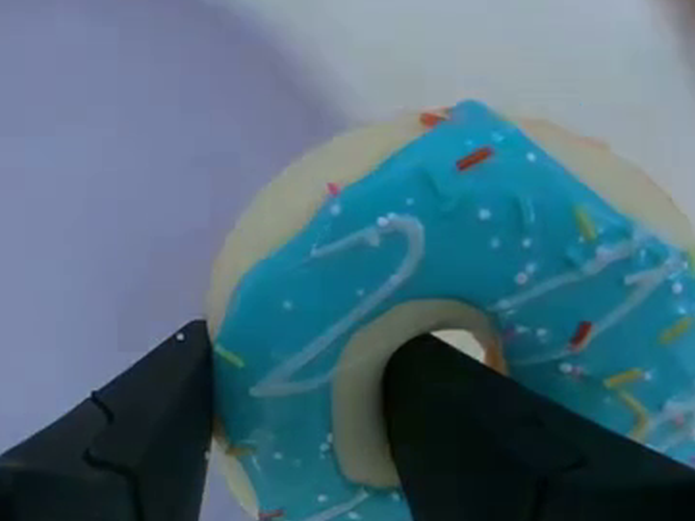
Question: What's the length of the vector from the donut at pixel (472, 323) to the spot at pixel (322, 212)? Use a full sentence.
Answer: Between the donut at pixel (472, 323) and the spot at pixel (322, 212), the distance is 2.4 centimeters.

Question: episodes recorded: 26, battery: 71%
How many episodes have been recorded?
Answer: 26 episodes

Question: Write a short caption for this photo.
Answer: A black gripper holds a toy-like donut with blue icing and colorful sprinkles.

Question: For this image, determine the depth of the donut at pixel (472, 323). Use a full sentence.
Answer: Looking through the camera, the donut at pixel (472, 323) is about 8.5 centimeters away.

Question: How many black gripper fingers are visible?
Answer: There are two black gripper fingers visible.

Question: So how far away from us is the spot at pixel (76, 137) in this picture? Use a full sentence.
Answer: Relative to the camera, the spot at pixel (76, 137) sits at a depth of 16.4 centimeters.

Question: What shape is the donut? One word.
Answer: Ring

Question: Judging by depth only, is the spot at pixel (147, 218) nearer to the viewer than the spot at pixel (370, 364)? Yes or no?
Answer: No.

